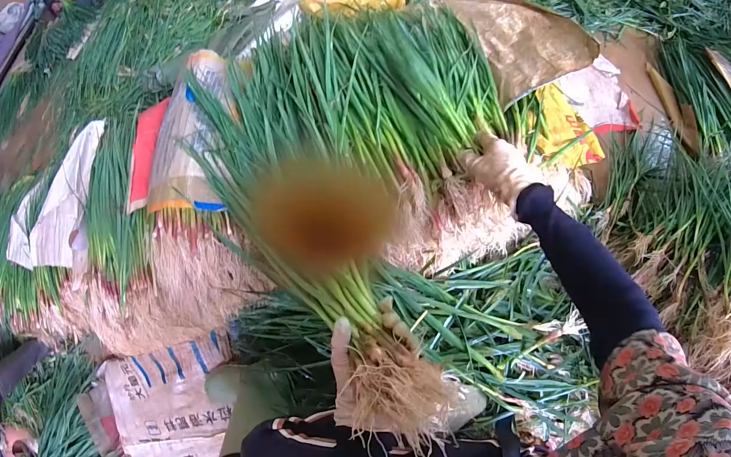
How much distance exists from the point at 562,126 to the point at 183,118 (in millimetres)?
838

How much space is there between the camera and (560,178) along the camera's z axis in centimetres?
64.7

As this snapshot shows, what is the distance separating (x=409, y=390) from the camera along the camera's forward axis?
0.32 m

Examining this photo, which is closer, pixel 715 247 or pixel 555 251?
pixel 555 251

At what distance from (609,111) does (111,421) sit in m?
1.79

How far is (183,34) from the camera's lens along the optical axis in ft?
4.11

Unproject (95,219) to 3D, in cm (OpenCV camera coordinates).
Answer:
(-66.5, -2.1, 69.7)

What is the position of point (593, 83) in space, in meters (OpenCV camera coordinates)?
(0.701, -0.465, 0.903)

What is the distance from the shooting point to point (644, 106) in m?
0.87

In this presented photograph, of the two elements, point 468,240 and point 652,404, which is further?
point 468,240

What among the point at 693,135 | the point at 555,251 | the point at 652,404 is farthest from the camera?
the point at 693,135

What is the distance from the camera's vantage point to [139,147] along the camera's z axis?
2.550ft

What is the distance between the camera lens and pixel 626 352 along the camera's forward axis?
23.4 cm

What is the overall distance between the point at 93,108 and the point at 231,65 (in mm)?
1124

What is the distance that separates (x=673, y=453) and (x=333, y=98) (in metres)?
0.67

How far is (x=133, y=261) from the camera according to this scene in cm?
67.3

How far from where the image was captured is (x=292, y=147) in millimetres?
682

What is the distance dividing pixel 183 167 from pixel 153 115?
1.227 ft

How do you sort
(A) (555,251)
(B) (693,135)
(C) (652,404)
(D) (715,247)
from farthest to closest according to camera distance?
(B) (693,135)
(D) (715,247)
(A) (555,251)
(C) (652,404)

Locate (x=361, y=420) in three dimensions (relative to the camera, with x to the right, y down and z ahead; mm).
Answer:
(-10, 203, 345)

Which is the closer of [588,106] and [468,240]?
[468,240]

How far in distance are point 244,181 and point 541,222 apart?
0.53 m

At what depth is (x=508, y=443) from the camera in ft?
1.31
